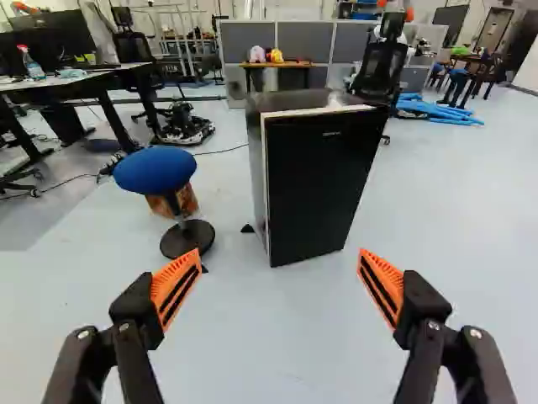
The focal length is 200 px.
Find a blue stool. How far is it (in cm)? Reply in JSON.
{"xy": [157, 170], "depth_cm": 79.4}
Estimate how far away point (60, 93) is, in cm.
132.8
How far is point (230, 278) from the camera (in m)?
1.06
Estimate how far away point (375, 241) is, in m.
1.25
